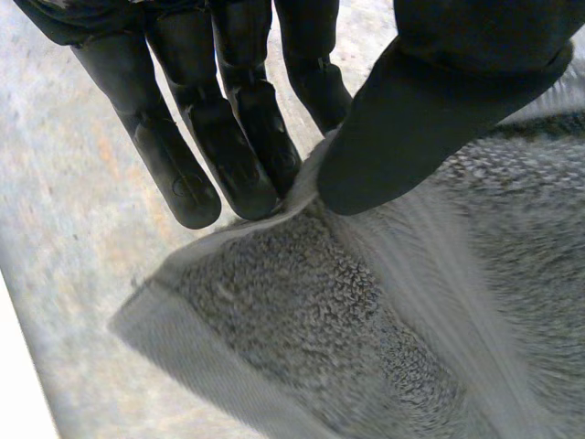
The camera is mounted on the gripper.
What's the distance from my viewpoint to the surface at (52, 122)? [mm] 644 millimeters
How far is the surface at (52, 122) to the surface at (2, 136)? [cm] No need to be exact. 9 centimeters
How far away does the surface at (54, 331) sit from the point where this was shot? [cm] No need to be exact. 59 centimeters
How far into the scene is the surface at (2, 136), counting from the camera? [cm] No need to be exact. 63 centimeters
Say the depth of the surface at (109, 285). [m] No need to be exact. 0.61 meters
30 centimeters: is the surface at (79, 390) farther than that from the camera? yes
